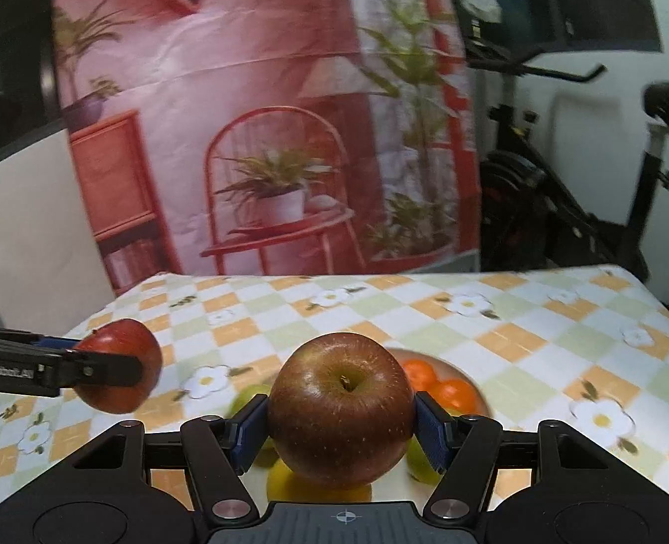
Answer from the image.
Prompt: Tell me which of the duller red-brown apple at (x=341, y=408) and the point at (x=467, y=22) sits nearer to the lens. Tell me briefly.
Response: The duller red-brown apple at (x=341, y=408) is the nearer one.

Prompt: Depth estimate for the point at (x=419, y=279), please. In metres, please. Round it. Tell me briefly.
Response: Maybe 0.50 meters.

Prompt: nearer the camera? the point at (x=544, y=106) or the point at (x=484, y=424)
Tell me briefly.
Response: Should be the point at (x=484, y=424).

Prompt: What's the depth to the point at (x=231, y=67)? In metres, please. Round it. Tell me briefly.
Response: Roughly 0.86 meters from the viewpoint.

Prompt: Give the 3D distance separating the duller red-brown apple at (x=341, y=408) and the point at (x=467, y=22). In metres, please. Round it. Tell me briefly.
Response: I get 1.88 meters.

Prompt: How far from the camera would you say the point at (x=399, y=120) is? In metres, please. Round it. Tell me briefly.
Response: 1.09 meters, roughly.

